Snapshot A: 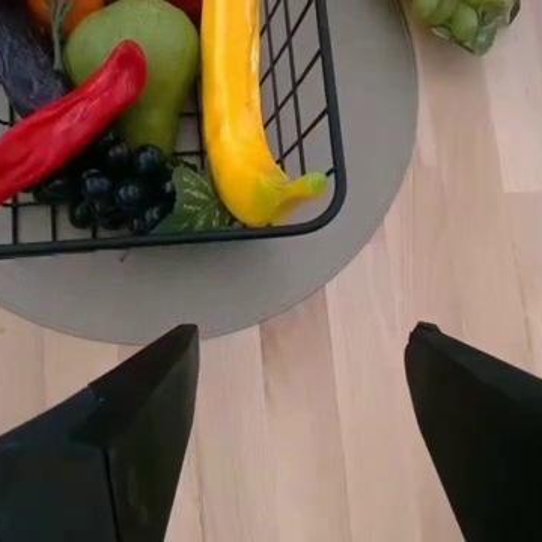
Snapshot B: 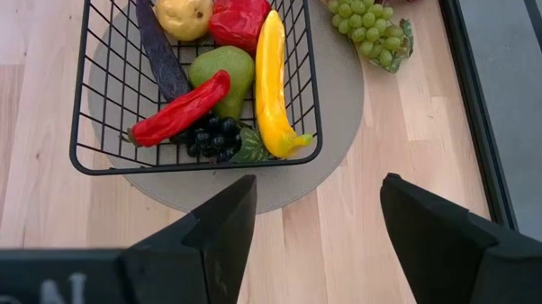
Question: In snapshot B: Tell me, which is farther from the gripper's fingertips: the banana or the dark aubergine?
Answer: the dark aubergine

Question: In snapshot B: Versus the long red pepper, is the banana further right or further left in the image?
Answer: right

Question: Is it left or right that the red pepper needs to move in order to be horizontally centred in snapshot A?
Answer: right

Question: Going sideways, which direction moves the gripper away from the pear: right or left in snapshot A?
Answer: right

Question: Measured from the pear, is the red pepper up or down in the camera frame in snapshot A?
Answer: down

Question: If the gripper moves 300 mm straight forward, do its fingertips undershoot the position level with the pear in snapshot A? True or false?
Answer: false

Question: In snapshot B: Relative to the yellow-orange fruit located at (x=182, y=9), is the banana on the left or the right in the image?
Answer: right

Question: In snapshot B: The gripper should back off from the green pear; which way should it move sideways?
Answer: right

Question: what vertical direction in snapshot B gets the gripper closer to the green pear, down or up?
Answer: up

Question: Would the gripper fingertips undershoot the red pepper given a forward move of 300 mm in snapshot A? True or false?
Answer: false

